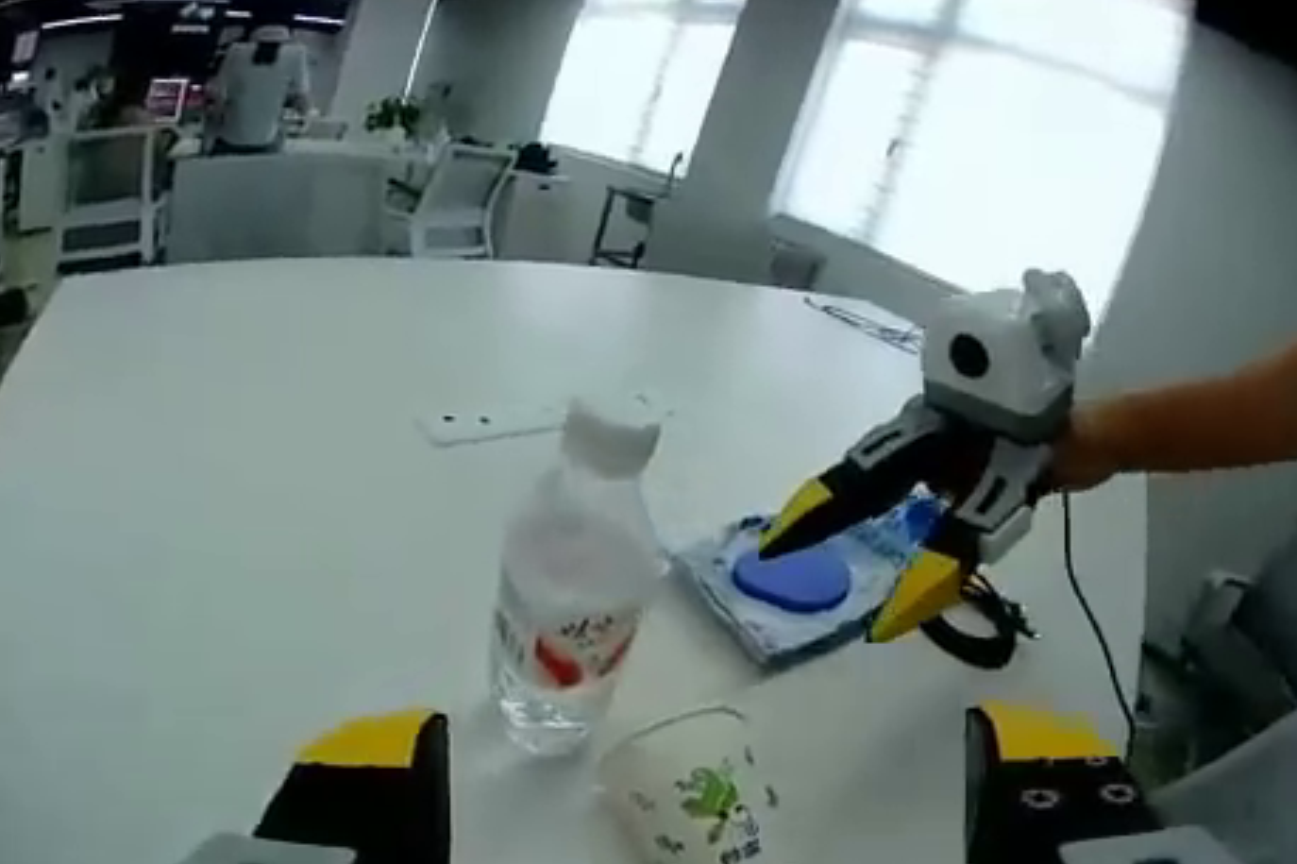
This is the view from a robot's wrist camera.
Q1. With y measured downward from the top of the image, whose center has the higher y number, the paper cup or the white cap at (613, 434)?
A1. the paper cup

Q2. Suppose the right arm holds the white cap at (613, 434) and the left arm holds the paper cup, each across its width. Which arm has its fingers closer together, right arm or left arm?
A2. right arm

